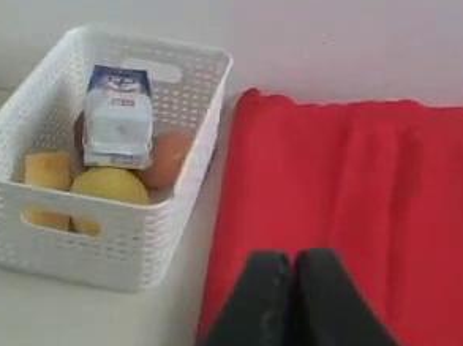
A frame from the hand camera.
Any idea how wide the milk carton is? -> 5.4 centimetres
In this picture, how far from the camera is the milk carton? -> 56.8 centimetres
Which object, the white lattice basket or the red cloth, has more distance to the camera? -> the red cloth
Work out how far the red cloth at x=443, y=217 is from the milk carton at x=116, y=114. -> 26.9 centimetres
